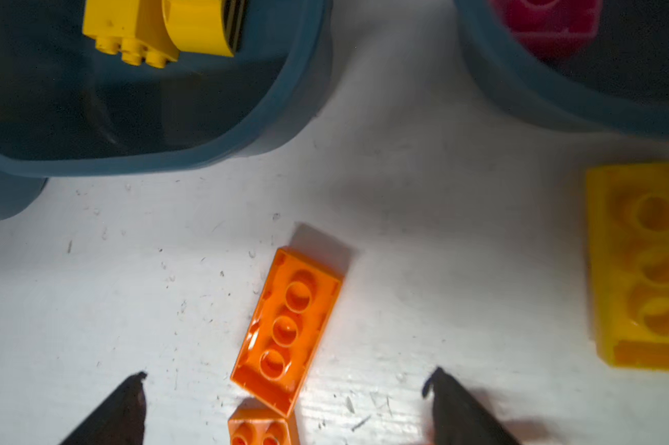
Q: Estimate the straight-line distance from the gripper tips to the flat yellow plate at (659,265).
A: 5.0 in
